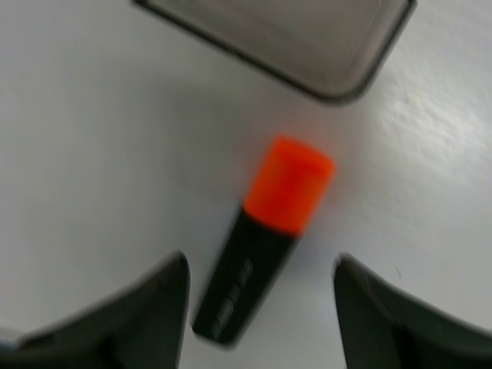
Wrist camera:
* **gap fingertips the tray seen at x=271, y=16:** 9.0 cm.
